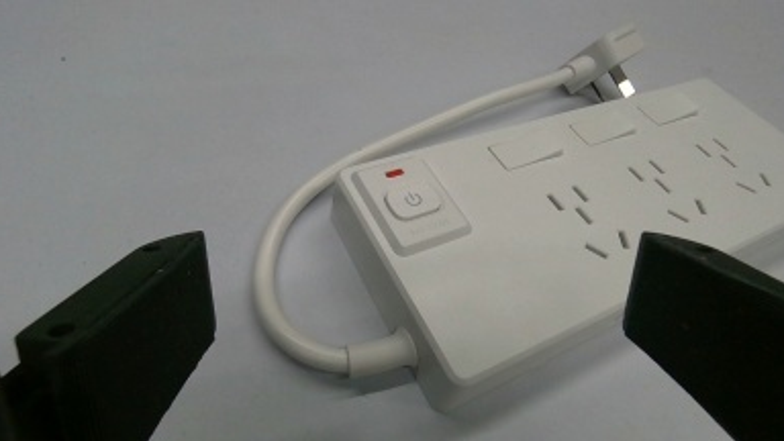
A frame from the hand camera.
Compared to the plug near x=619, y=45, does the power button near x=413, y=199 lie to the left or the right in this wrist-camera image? left
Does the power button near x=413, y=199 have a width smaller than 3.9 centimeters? yes
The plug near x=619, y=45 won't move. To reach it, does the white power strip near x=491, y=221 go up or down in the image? up
